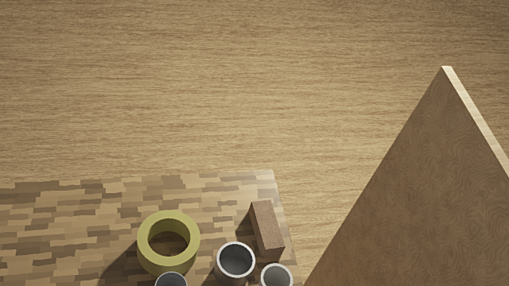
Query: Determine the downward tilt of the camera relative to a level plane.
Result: 49 deg
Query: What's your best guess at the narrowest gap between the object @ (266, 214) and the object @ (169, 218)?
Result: 11 centimetres
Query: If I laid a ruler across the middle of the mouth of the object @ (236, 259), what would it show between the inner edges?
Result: 6 centimetres
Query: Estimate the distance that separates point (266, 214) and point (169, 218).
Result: 19 centimetres
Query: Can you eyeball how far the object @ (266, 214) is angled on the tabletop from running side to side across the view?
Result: 76 deg
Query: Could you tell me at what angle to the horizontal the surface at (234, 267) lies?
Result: 0 deg
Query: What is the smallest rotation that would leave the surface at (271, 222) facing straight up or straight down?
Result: 0 deg
